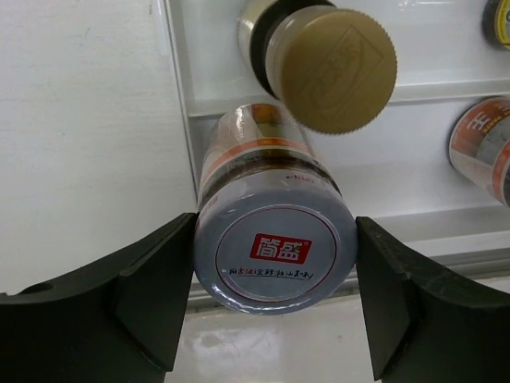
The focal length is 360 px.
* **camera-to-white tray distance:** 0.27 meters
* **the jar at (275, 243) real width:** 0.05 meters
* **the jar at (275, 243) camera range:** 0.13 meters
